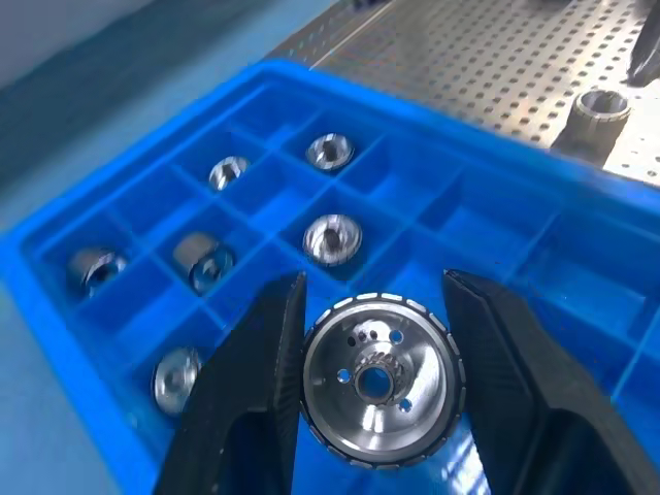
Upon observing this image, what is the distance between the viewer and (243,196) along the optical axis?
0.269 m

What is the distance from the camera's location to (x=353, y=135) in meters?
0.279

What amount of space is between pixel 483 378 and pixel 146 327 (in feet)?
0.688

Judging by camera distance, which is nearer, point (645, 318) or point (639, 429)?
point (639, 429)

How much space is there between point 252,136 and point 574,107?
8.90 inches

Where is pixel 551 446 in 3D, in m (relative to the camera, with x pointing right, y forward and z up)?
(0.032, 0.058, -0.028)

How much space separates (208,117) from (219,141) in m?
0.018

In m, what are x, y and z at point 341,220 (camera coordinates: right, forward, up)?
(0.008, 0.235, 0.018)

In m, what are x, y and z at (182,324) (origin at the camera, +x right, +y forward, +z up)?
(-0.076, 0.211, -0.038)

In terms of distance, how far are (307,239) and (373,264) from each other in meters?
0.043

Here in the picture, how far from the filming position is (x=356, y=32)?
0.425 metres

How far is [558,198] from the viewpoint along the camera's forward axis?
0.645 feet

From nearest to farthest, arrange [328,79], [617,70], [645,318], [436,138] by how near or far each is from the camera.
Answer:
1. [645,318]
2. [436,138]
3. [328,79]
4. [617,70]

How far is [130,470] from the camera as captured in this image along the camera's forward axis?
5.92 inches

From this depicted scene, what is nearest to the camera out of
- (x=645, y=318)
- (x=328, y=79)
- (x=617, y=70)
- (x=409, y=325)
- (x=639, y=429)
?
(x=409, y=325)

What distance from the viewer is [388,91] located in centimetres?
35.7

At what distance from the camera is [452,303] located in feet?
0.299

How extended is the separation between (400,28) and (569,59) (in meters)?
0.166

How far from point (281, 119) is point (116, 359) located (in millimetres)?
206

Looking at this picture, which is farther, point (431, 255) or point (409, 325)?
point (431, 255)

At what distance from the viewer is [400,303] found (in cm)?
8.4

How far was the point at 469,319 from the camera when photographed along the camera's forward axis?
0.081 meters

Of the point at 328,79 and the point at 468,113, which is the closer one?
the point at 328,79
